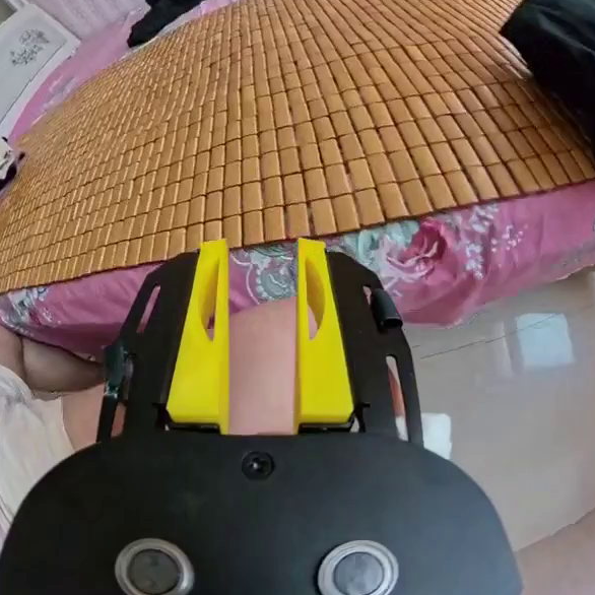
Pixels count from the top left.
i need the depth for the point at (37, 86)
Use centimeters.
78.6
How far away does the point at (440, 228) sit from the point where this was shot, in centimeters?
23.6
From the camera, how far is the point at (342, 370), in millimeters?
73
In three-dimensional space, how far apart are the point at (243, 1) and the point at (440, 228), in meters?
0.813
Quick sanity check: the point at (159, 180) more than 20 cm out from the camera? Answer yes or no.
Yes.
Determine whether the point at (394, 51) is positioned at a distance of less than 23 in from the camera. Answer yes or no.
Yes.
